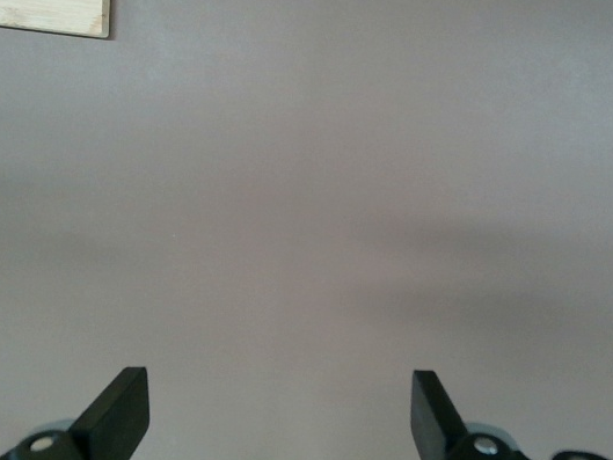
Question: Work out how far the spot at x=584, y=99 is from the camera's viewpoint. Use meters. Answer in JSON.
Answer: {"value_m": 0.490}

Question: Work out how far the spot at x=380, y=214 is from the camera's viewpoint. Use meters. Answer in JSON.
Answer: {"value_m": 0.533}

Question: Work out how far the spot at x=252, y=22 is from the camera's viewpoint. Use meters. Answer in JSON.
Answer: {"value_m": 0.486}

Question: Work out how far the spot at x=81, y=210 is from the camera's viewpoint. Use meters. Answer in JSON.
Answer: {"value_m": 0.547}

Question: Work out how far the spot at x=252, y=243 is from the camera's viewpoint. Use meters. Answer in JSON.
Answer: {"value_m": 0.548}

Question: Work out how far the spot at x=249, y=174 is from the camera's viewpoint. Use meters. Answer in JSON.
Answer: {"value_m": 0.527}

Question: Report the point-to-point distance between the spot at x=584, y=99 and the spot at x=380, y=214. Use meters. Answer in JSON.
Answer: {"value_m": 0.263}

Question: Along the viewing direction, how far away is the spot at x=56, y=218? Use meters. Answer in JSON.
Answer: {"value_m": 0.551}

